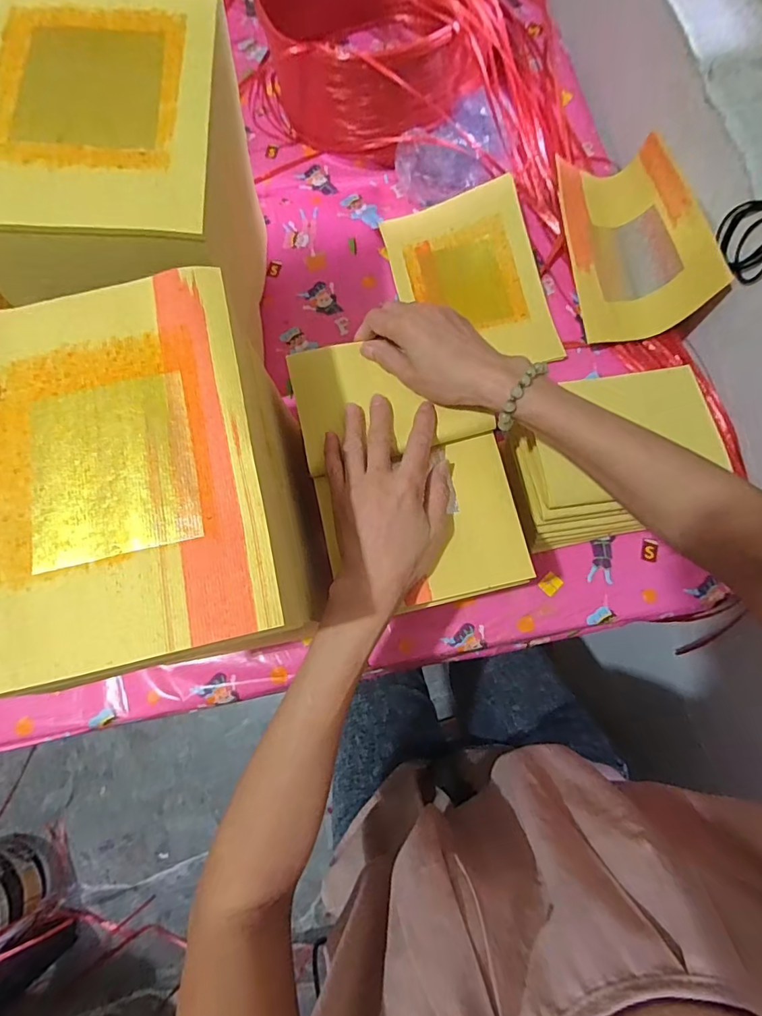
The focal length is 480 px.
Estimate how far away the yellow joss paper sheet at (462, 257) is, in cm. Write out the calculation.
Edge pixels: (494, 179), (549, 362)
Actual size ~ 22.4 cm
Apparent size = sqrt((549 - 494)**2 + (362 - 179)**2) = 191 px
Distance from the camera = focal length * actual size / apparent size = 480 * 22.4 / 191 = 56.3 cm
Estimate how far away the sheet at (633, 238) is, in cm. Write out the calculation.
Edge pixels: (561, 159), (612, 343)
Actual size ~ 21.2 cm
Apparent size = sqrt((612 - 561)**2 + (343 - 159)**2) = 191 px
Distance from the camera = focal length * actual size / apparent size = 480 * 21.2 / 191 = 53.3 cm
